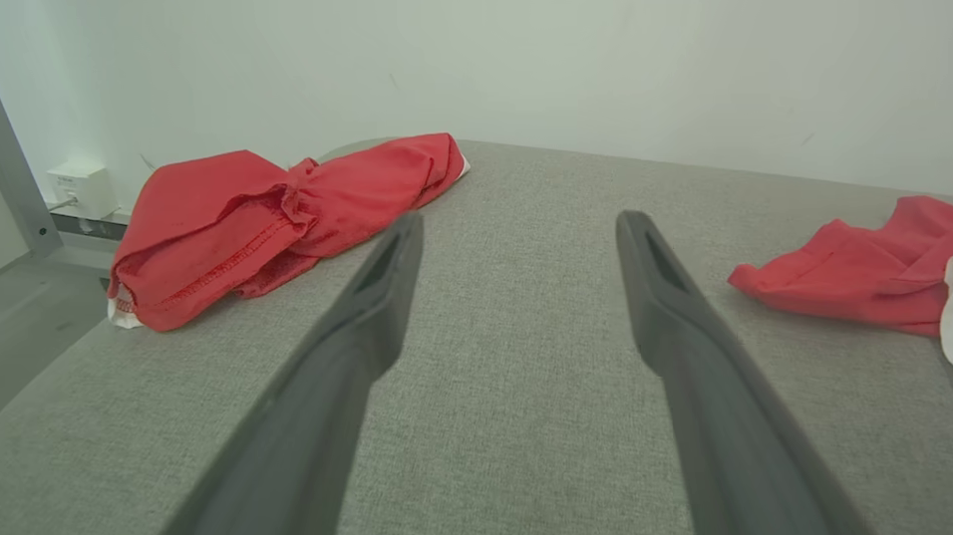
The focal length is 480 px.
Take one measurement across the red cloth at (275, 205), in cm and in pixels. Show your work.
True size ~ 26.4 cm
Edges: (112, 269), (452, 138)
Apparent size = sqrt((452 - 112)**2 + (269 - 138)**2) = 364 px
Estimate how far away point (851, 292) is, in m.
0.27
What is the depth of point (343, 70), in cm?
69.4
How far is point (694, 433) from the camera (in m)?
0.07
